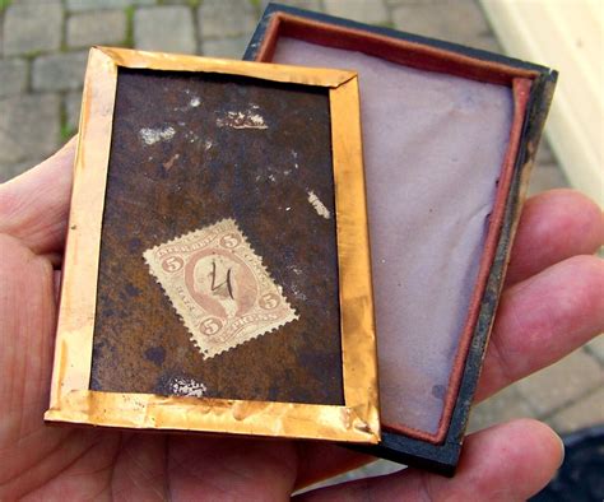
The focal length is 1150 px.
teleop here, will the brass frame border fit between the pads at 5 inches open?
yes
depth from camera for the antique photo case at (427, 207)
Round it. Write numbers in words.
ten inches
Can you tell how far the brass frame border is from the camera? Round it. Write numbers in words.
nine inches
